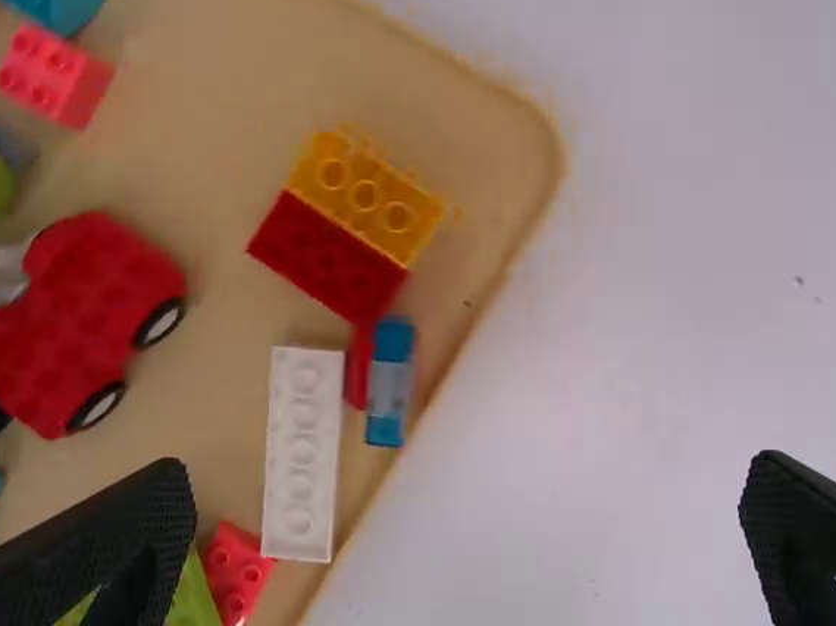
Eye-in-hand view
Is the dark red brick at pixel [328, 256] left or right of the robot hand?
left
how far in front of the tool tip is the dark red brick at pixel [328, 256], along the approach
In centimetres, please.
15.4
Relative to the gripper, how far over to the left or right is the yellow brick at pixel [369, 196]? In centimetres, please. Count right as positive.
-4.2
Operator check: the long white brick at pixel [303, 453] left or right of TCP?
left
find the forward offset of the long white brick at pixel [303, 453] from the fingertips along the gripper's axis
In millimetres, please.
125
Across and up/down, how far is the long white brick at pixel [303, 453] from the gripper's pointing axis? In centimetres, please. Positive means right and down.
[-7.4, 11.0]
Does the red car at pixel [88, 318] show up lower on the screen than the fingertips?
no
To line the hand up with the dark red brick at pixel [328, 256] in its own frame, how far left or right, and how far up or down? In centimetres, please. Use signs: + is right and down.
[-5.9, 2.6]
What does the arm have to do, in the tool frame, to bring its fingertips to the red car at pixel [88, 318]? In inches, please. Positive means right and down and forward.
[-6.5, 2.0, 5.7]
